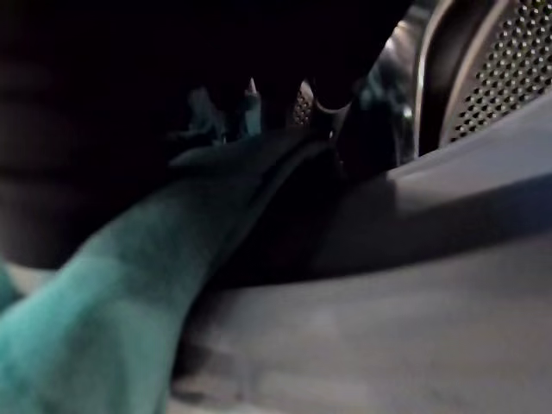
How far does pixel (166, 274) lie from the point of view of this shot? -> approximately 7.1 centimeters
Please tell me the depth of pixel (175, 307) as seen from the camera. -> approximately 7.1 centimeters
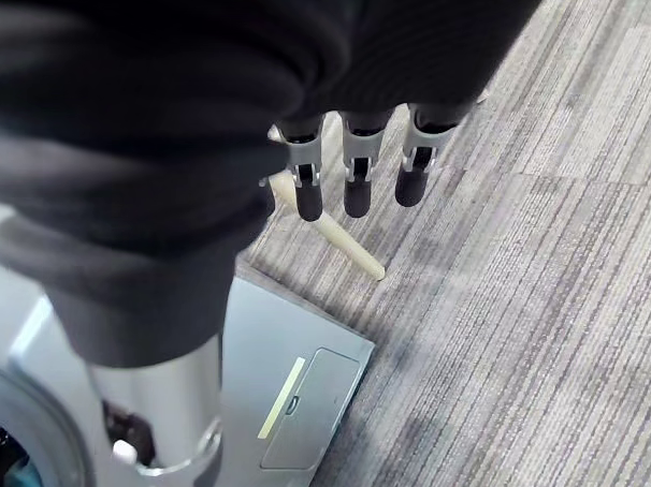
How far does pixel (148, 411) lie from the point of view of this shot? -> approximately 6.4 centimeters
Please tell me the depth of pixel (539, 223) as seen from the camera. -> approximately 46.1 centimeters
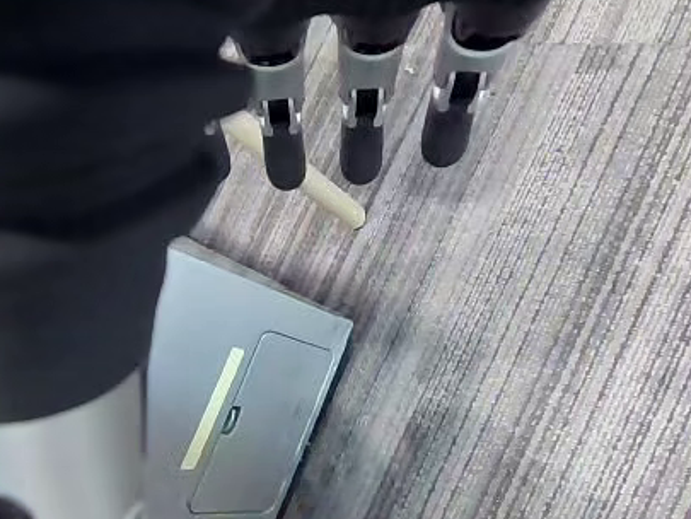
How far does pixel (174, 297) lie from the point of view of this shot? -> approximately 34.1 centimeters
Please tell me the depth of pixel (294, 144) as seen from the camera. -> approximately 17.5 centimeters
